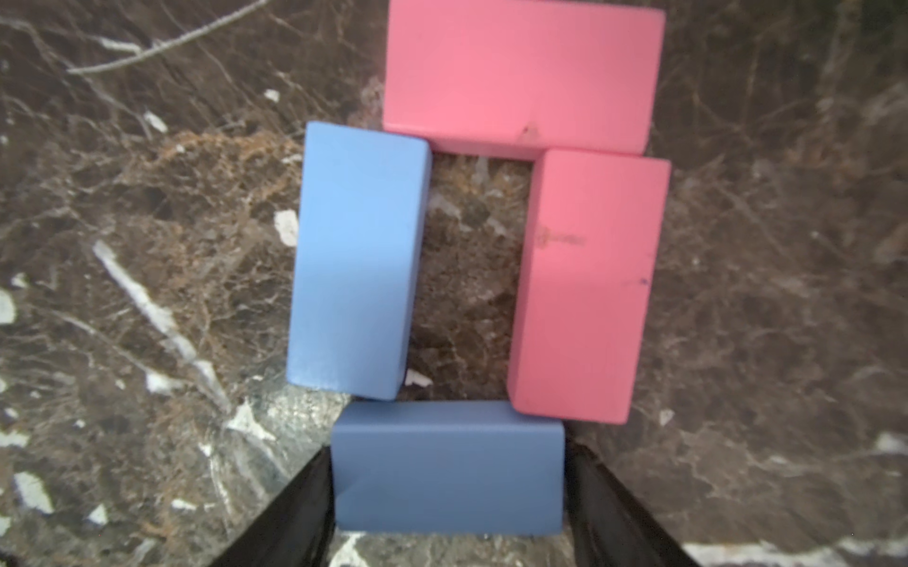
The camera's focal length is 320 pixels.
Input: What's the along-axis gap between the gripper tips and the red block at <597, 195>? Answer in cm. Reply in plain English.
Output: Estimated 1.2 cm.
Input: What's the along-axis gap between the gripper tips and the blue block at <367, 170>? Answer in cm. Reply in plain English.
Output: Estimated 1.5 cm.
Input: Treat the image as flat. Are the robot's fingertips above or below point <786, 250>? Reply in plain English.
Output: The robot's fingertips appear below point <786, 250> in the image.
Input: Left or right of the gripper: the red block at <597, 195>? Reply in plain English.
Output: Looks like right.
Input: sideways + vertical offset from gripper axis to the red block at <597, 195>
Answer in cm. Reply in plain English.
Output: Shift 3.3 cm right and 7.2 cm up.
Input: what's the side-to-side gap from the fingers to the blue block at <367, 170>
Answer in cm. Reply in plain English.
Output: Just about 2.0 cm left.
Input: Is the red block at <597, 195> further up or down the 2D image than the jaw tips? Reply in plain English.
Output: The red block at <597, 195> is further up in the 2D image.
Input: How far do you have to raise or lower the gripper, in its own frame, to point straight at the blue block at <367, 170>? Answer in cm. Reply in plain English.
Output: Move 7.7 cm up.
